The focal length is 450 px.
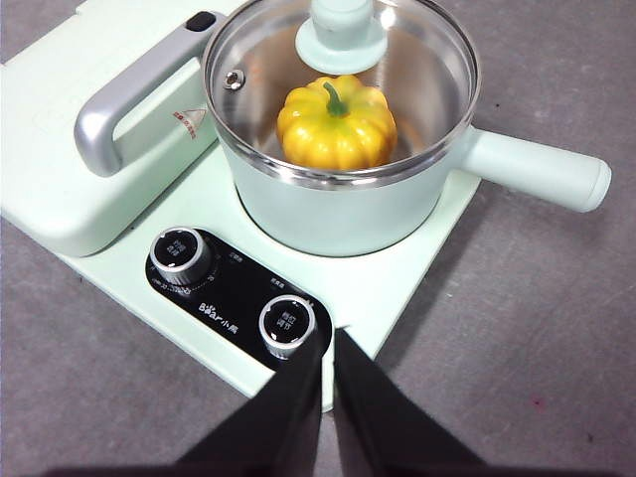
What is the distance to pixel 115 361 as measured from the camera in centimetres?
32.2

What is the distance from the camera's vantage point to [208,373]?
31.7 cm

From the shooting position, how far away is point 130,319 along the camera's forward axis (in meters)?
0.337

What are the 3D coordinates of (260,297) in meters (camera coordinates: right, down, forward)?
(-0.041, 0.038, 0.283)

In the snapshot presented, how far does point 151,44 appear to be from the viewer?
0.352m

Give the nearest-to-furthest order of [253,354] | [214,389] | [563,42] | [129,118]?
[253,354], [129,118], [214,389], [563,42]

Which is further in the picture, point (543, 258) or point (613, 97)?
point (613, 97)

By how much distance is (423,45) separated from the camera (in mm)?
277

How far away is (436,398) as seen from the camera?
0.307 m

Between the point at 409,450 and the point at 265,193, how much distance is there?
20.0 cm

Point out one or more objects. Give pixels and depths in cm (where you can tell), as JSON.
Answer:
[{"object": "pumpkin", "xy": [337, 121], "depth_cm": 28.7}, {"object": "small steamer", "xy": [338, 199], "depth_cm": 23.6}, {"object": "clear lid", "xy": [343, 60]}]

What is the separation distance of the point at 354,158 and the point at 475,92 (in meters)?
0.079

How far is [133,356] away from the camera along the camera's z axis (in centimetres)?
32.4

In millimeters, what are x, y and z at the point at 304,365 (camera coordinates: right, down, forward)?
(-5, 28, 99)

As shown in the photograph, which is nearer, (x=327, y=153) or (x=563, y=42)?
(x=327, y=153)

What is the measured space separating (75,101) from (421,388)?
31.8 centimetres

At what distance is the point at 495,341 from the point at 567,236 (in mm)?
114

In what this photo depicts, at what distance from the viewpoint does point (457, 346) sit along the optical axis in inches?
12.77
